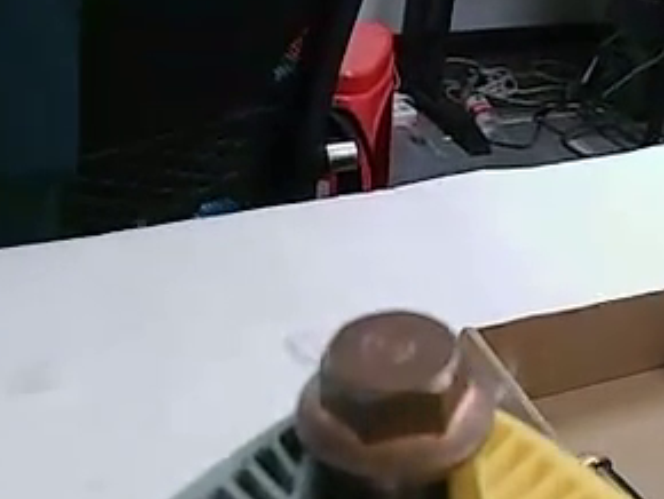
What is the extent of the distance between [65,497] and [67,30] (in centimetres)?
38.4

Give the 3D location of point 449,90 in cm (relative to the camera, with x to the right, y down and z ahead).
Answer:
(30.4, -41.3, 264.9)

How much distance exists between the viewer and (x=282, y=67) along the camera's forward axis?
97.9 centimetres

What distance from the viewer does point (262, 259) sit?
0.641 metres

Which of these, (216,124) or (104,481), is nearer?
(104,481)

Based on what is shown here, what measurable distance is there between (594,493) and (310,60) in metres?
0.896

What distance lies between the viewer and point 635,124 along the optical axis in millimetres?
2537

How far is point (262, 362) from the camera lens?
0.559m

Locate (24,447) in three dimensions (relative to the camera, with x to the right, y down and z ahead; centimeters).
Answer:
(-13.9, 9.0, 49.7)

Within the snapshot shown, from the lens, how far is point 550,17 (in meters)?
2.871

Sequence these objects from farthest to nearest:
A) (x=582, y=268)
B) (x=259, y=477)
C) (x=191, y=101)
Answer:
(x=191, y=101), (x=582, y=268), (x=259, y=477)

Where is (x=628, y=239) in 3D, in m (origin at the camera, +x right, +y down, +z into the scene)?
(0.207, -0.007, 0.704)

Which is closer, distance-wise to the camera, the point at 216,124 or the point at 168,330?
the point at 168,330

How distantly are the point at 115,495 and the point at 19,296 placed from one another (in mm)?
167

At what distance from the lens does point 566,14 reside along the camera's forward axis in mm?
2886

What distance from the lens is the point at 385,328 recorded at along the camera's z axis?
0.397ft

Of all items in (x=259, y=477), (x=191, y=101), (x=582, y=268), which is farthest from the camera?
(x=191, y=101)

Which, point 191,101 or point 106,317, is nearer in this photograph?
point 106,317

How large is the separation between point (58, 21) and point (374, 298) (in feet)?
1.003

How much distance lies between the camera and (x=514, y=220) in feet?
2.330

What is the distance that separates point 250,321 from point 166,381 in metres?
0.066

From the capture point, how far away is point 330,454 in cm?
11.6

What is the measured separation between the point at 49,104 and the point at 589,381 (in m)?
0.425
